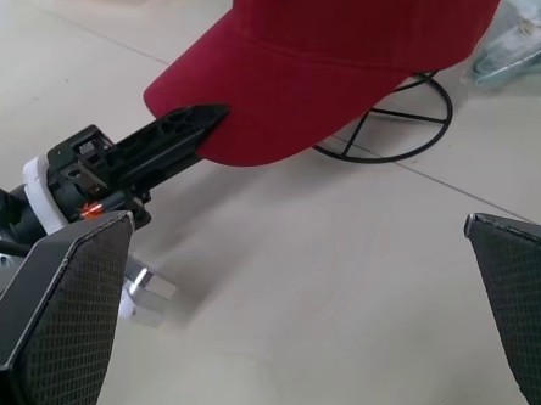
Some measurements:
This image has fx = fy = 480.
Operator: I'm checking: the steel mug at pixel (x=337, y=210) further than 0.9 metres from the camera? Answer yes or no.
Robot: not in the image
